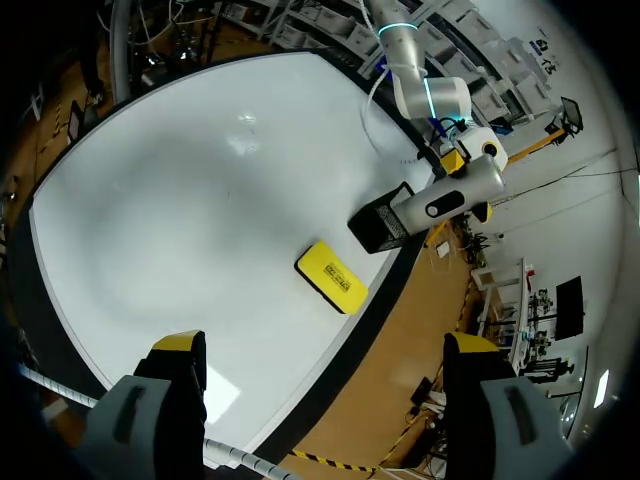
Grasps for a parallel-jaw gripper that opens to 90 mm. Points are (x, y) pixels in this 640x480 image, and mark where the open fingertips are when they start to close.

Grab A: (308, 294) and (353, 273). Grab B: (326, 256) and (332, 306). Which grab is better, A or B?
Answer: A

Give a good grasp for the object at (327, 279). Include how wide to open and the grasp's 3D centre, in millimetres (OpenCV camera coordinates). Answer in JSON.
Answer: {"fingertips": [[312, 304], [347, 262]], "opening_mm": 87, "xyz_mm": [9, 55, 305]}

